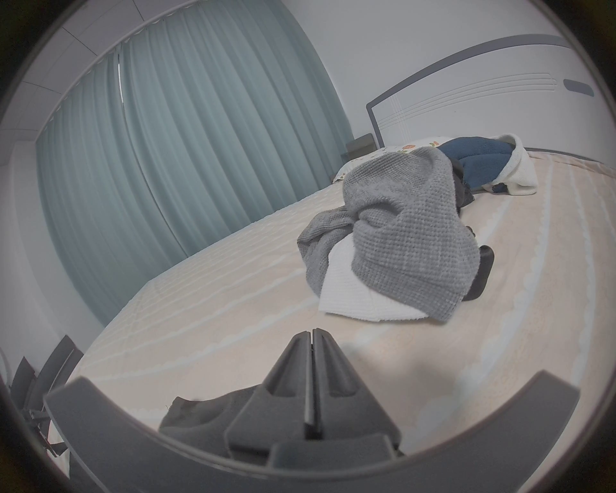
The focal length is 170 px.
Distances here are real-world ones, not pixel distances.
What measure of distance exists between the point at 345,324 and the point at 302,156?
4.330ft

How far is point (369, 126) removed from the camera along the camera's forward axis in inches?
42.16

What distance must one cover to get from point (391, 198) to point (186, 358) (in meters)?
0.291

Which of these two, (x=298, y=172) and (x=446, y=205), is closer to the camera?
(x=446, y=205)

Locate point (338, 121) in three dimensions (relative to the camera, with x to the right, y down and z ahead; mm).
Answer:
(270, -1087, 1229)

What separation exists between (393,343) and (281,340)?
10.2 cm

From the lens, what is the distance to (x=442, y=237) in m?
0.085

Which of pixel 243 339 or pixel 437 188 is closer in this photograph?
pixel 437 188

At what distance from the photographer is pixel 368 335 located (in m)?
0.121

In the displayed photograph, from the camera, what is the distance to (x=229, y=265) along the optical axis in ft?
1.408

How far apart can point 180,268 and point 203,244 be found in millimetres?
473

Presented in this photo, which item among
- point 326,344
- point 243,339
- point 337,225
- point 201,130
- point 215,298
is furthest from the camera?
point 201,130

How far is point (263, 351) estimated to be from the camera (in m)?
0.145

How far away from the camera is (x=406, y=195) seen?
0.109m

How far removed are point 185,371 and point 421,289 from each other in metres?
0.258

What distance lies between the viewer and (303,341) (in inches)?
3.15

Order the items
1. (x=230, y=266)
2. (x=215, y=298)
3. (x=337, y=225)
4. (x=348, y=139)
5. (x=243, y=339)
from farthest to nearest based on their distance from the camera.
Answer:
(x=348, y=139)
(x=230, y=266)
(x=215, y=298)
(x=337, y=225)
(x=243, y=339)

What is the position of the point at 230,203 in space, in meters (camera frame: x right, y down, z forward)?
(-0.570, -0.321, 1.141)

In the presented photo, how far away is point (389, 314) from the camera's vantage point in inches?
4.26

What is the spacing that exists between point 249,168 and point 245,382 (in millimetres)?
1262

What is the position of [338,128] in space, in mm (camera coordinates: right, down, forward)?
(274, -1027, 1259)

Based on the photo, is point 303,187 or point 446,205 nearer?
point 446,205

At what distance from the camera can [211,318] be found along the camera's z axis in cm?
22.8
